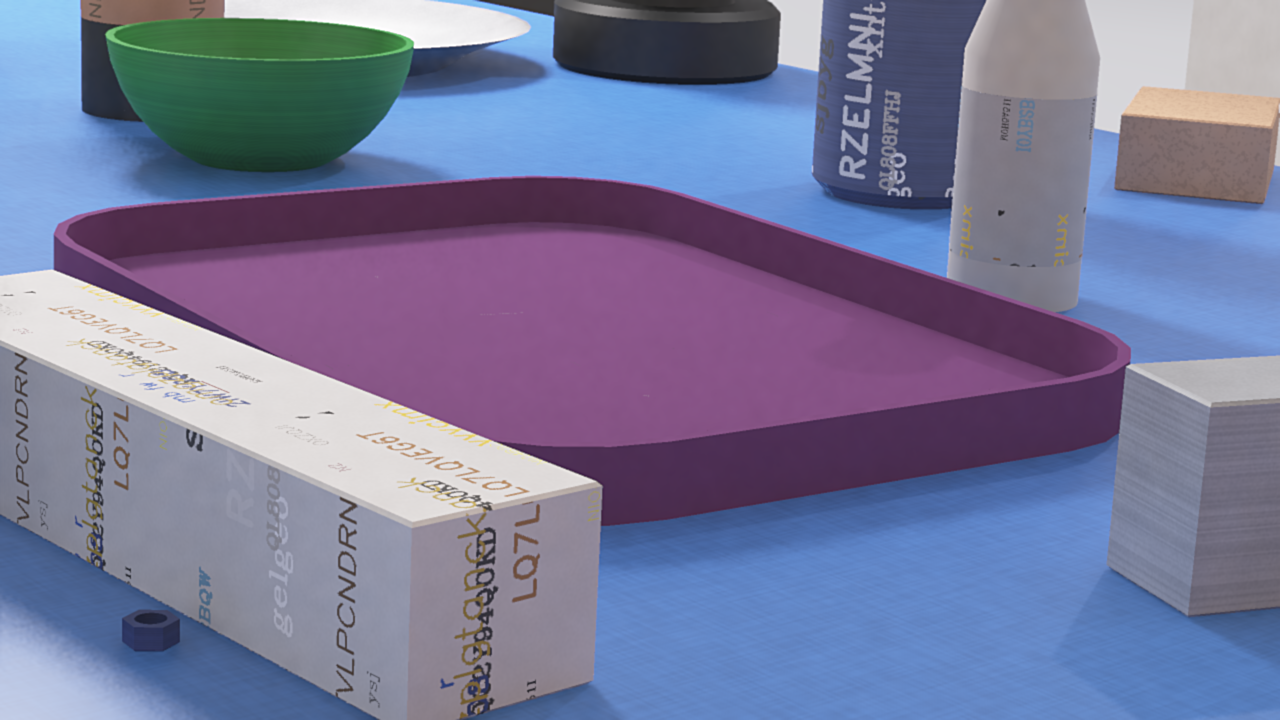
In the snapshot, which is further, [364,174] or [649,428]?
[364,174]

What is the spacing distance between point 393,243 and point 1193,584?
1.235 ft

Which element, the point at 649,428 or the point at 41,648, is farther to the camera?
the point at 649,428

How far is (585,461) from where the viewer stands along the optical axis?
1.889ft

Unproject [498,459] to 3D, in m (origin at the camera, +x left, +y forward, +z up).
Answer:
(0.027, 0.488, -0.019)

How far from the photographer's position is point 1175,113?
3.335 feet

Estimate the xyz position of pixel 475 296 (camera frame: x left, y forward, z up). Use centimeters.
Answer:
(5.0, 77.8, 1.9)

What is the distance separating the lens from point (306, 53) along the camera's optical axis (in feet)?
3.40

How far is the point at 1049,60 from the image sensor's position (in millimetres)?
784

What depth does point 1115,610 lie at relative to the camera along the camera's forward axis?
542mm

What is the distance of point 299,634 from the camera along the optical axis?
0.48m

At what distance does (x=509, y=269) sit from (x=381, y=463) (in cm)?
33.7

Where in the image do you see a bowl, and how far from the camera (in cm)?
(259, 94), 93.3 cm

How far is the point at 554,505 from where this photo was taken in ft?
1.54

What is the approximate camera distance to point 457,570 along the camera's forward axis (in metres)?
0.46

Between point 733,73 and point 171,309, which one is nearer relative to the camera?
point 171,309

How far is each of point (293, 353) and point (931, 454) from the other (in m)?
0.18

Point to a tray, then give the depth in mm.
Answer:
(622, 332), 743 mm

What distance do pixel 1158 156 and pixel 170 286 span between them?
1.395ft
